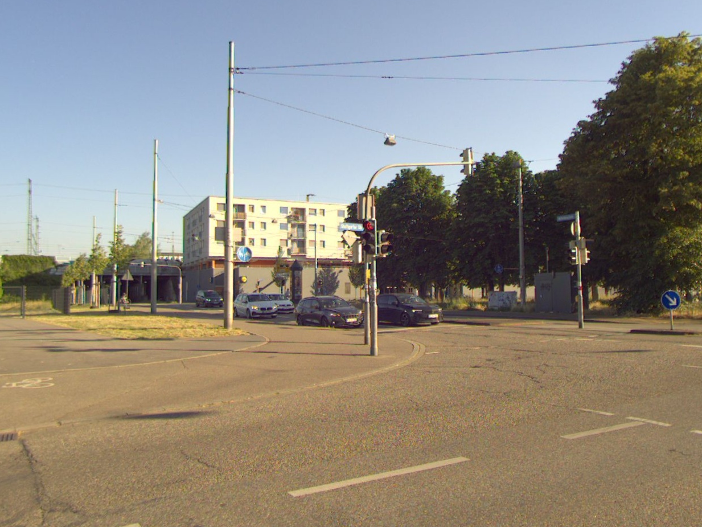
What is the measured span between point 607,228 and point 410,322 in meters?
19.3

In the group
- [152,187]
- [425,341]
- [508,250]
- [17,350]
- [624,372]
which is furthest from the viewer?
[508,250]

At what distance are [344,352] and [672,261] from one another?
26.2 m

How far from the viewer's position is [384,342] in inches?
604

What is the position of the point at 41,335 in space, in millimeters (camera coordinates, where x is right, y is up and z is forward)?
(-9430, -2097, 17070)

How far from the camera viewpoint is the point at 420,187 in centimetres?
5697

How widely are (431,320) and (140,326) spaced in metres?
12.0

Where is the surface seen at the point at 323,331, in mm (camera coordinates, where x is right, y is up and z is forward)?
(-910, -2172, 18561)

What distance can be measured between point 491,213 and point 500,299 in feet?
34.9

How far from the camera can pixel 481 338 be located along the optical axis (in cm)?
1629

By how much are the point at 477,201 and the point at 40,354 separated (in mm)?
41364

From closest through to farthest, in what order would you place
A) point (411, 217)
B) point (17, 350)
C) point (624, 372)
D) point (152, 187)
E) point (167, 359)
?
point (624, 372)
point (167, 359)
point (17, 350)
point (152, 187)
point (411, 217)

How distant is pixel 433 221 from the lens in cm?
5601

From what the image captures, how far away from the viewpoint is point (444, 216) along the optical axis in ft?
184

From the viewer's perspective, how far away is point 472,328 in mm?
19779

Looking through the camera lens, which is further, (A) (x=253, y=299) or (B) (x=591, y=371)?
(A) (x=253, y=299)

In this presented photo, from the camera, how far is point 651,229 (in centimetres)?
3321

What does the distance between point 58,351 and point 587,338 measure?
523 inches

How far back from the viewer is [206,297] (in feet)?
181

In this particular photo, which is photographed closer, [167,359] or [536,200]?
[167,359]

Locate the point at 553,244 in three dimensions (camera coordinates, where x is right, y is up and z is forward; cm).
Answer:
(1788, 162, 4945)

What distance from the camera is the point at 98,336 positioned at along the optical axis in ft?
53.7

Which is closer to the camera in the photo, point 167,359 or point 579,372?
point 579,372
